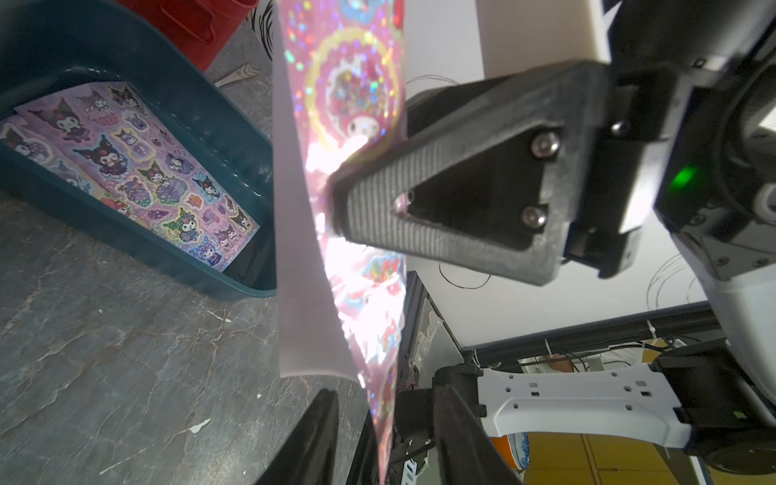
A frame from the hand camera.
Q: Tell me: which way should the gripper move sideways to line up with the dark teal storage box at (68,43), left or right?
a) right
b) left
A: b)
Q: Will moving the gripper forward by 30 cm undershoot the dark teal storage box at (68,43) at the fingertips?
a) Yes
b) No
A: b)
